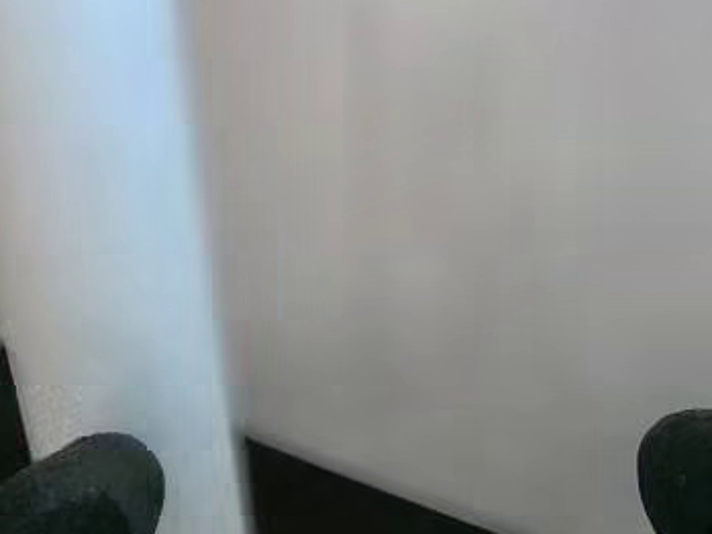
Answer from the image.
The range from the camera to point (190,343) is 106 millimeters.
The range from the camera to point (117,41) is 98 millimeters.
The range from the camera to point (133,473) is 87 millimeters.
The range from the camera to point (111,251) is 102 millimeters.
